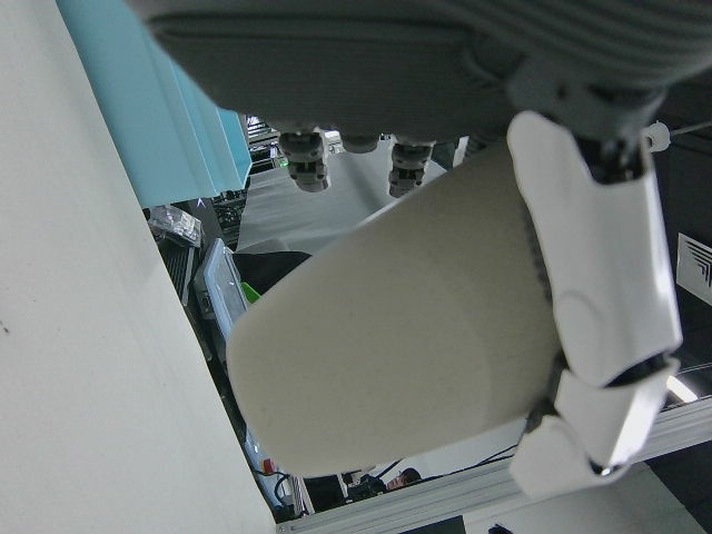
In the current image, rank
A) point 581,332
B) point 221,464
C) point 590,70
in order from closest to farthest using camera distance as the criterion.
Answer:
point 590,70
point 581,332
point 221,464

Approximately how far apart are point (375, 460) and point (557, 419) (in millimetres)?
46

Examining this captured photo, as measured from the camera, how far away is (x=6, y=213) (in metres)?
0.341

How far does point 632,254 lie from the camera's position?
0.073 m

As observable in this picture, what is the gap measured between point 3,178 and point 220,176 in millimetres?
270

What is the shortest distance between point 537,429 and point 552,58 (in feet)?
0.242

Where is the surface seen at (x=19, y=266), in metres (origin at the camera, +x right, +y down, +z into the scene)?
(-0.224, 0.001, 0.340)

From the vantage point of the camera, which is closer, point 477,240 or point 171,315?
point 477,240

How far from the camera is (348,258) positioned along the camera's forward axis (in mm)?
118

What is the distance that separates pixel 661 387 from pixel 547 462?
32 millimetres

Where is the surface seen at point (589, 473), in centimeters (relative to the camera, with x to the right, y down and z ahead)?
(4.4, 3.9, 9.7)

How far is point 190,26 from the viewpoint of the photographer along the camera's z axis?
0.072m

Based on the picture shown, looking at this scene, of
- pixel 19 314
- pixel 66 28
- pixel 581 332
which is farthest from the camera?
pixel 66 28

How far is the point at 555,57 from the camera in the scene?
61 mm

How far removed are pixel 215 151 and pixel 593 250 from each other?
1.870ft

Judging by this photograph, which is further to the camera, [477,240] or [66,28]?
[66,28]

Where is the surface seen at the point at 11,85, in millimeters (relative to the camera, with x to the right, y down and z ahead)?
(-264, -137, 390)

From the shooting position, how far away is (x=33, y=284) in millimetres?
351

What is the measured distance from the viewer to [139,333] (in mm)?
502

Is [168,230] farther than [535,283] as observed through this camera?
Yes

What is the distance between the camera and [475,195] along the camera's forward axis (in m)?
0.110

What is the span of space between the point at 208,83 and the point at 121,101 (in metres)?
0.552

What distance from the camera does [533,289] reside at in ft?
0.341
